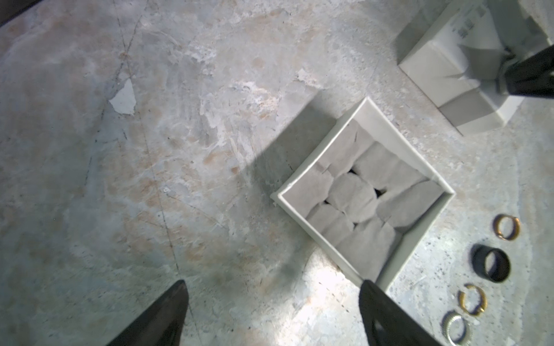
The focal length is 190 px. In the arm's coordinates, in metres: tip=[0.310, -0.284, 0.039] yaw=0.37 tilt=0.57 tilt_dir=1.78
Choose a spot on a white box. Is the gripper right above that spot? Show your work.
White box: at (364, 112)
Spot straight below the gripper: (268, 264)
Gap right in the picture ≈ 0.052 m
Gap up in the picture ≈ 0.086 m
Picture right, in the arm's axes = (cos(yaw), sin(yaw)) = (cos(0.37), sin(0.37)) = (0.932, 0.362)
Picture up, in the arm's axes = (-sin(yaw), cos(yaw)) = (-0.362, 0.932)
Move = gap right × picture right + gap up × picture up = 0.052 × (0.932, 0.362) + 0.086 × (-0.362, 0.932) = (0.017, 0.099) m
Target = tip + move = (0.310, -0.284) + (0.017, 0.099) = (0.327, -0.185) m
Length of the move = √(0.017² + 0.099²) = 0.100 m
Lined up (within 0.02 m)? 0.100 ≥ 0.02, so no
